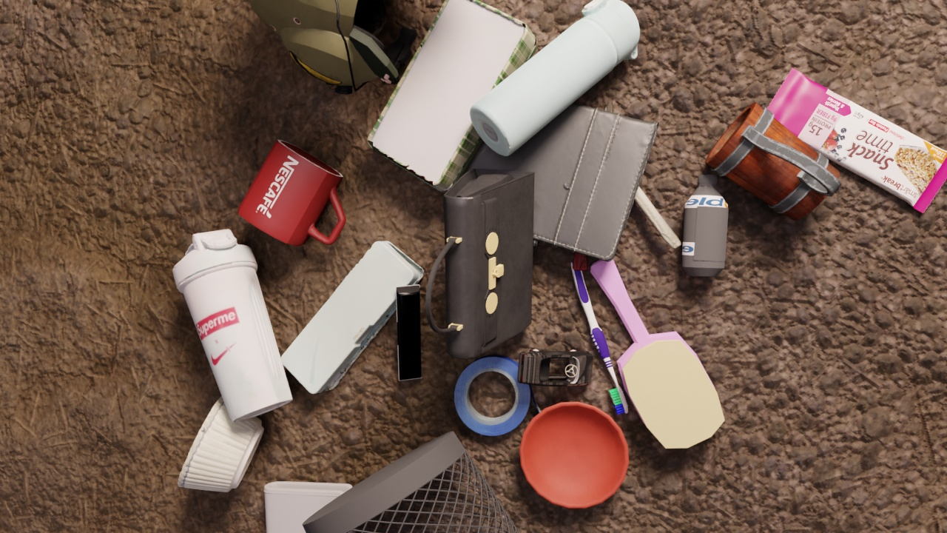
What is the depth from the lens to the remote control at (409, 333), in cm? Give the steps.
Opposite edges: (408, 285), (410, 380)
Physical size across the view ≈ 11.2 cm
Size in the image = √((410 − 408)² + (380 − 285)²) = 95 px
Focal length ≈ 680 px
Distance = focal length × physical size ÷ size in the image = 680 × 11.2 ÷ 95 = 80.2 cm
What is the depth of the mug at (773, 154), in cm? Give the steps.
Opposite edges: (726, 129), (818, 205)
Physical size across the view ≈ 12.3 cm
Size in the image = √((818 − 726)² + (205 − 129)²) = 119 px
Distance = focal length × physical size ÷ size in the image = 680 × 12.3 ÷ 119 = 70.3 cm
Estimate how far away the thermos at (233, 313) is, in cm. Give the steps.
Opposite edges: (201, 232), (271, 410)
Physical size across the view ≈ 22.7 cm
Size in the image = √((271 − 201)² + (410 − 232)²) = 191 px
Distance = focal length × physical size ÷ size in the image = 680 × 22.7 ÷ 191 = 80.8 cm
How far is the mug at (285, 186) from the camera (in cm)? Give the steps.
Opposite edges: (256, 175), (344, 225)
Physical size across the view ≈ 12.0 cm
Size in the image = √((344 − 256)² + (225 − 175)²) = 101 px
Distance = focal length × physical size ÷ size in the image = 680 × 12.0 ÷ 101 = 80.8 cm
